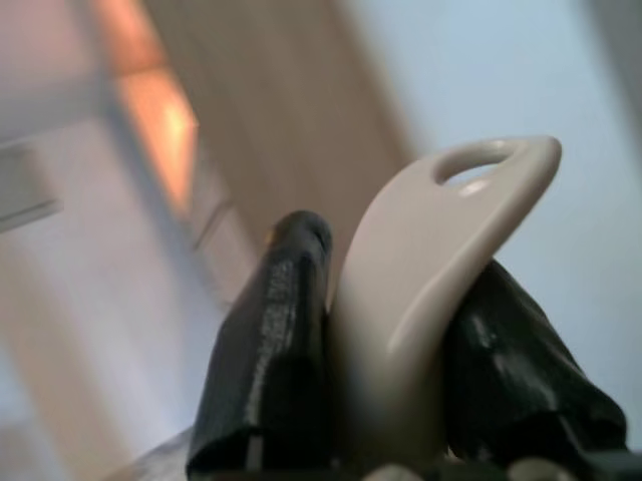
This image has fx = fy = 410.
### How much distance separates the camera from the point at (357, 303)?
Roughly 6.4 cm from the viewpoint.

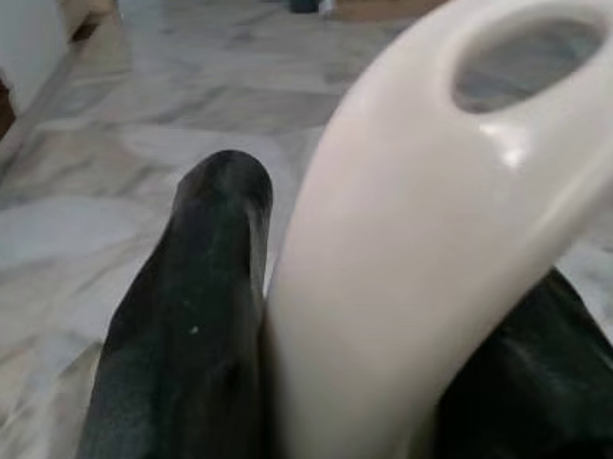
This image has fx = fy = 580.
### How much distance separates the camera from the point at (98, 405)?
Roughly 6.3 cm from the viewpoint.

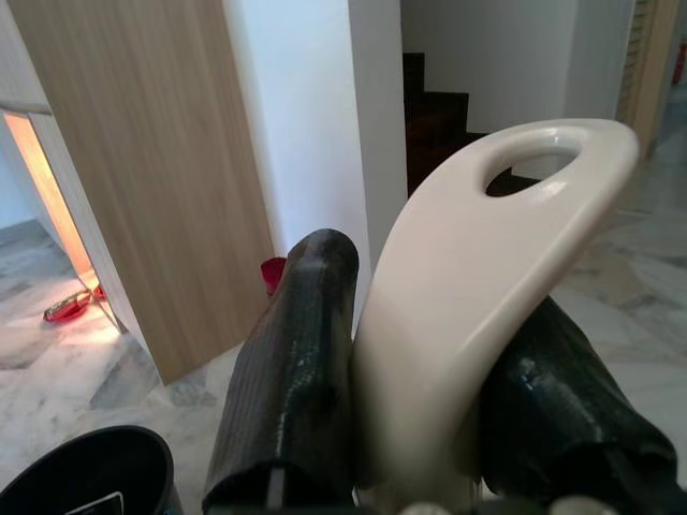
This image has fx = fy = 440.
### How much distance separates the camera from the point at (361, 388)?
Roughly 6.3 cm from the viewpoint.

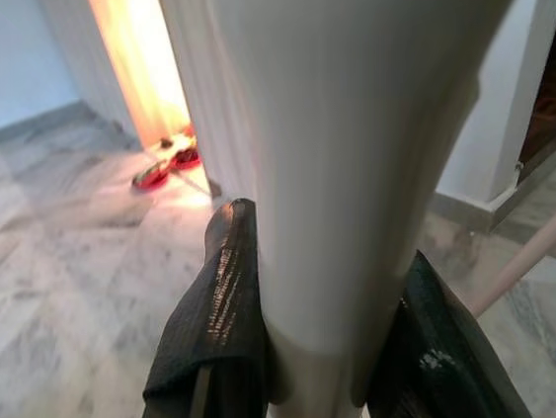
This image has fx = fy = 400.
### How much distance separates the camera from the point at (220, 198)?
Roughly 150.0 cm from the viewpoint.

